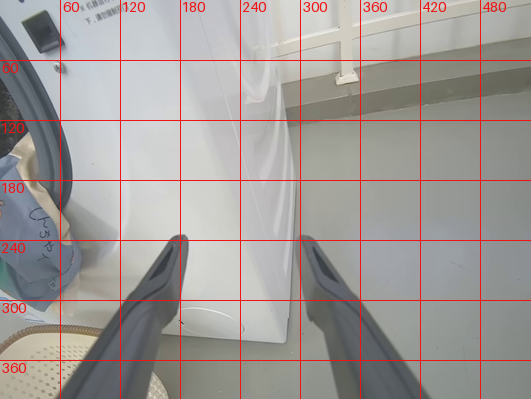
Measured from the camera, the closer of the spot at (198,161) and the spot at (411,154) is the spot at (198,161).
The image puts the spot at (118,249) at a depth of 279mm.
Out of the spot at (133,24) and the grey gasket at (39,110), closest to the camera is the spot at (133,24).
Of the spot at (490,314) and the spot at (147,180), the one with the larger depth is the spot at (490,314).
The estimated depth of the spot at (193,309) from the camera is 348mm.
